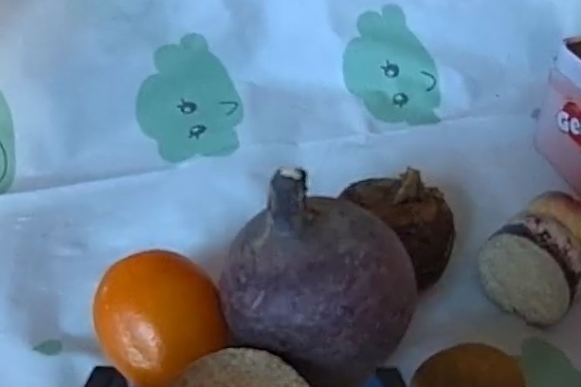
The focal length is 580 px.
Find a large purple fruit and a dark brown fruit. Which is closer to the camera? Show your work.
Large purple fruit: at (316, 287), depth: about 12.9 cm
Dark brown fruit: at (415, 210), depth: about 17.3 cm
Comparison: 12.9 < 17.3
Closer to the camera: large purple fruit
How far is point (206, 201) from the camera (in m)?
0.210
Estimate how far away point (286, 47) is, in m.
0.252
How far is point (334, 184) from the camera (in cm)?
21.3
